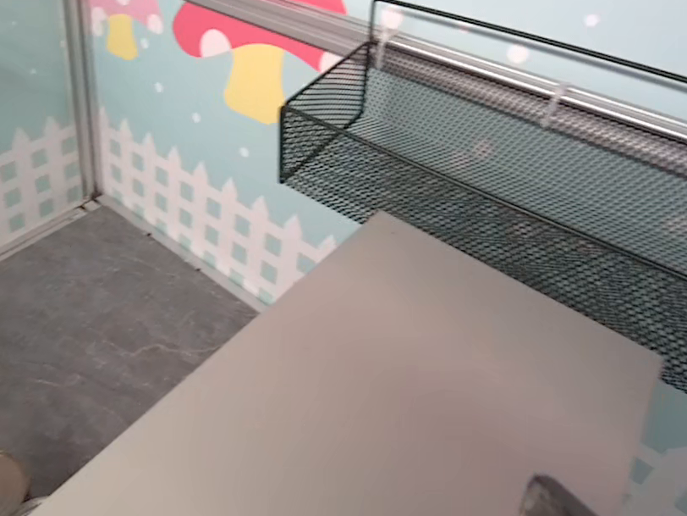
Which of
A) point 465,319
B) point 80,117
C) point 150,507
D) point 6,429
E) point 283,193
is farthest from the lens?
point 80,117

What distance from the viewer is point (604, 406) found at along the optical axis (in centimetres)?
37.2

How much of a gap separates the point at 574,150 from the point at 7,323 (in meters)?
0.728

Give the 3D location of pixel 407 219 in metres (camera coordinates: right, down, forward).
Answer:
(0.046, -0.032, 0.471)

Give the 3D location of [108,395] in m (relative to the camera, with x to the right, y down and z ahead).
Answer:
(-0.304, 0.163, 0.706)

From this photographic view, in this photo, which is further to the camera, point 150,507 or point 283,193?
point 283,193

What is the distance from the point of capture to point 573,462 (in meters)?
0.339

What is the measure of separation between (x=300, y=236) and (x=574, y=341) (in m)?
0.452

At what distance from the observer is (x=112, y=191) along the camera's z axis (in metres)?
1.011

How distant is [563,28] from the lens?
0.523m

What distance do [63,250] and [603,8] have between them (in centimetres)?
79.2

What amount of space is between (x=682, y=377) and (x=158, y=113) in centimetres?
72.3

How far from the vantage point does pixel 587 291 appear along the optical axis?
1.378 ft

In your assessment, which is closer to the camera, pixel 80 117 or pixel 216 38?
pixel 216 38

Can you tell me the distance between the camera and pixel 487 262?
17.90 inches

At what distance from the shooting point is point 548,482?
0.102m

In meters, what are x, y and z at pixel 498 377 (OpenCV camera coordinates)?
(0.088, 0.064, 0.371)

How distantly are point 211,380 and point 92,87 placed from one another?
761 mm

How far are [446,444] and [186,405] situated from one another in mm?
141

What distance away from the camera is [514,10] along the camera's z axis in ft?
1.756

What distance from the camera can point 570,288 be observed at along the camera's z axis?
427mm

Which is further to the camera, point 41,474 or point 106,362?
point 106,362

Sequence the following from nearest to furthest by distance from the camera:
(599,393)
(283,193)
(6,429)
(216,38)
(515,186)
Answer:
1. (599,393)
2. (515,186)
3. (6,429)
4. (216,38)
5. (283,193)
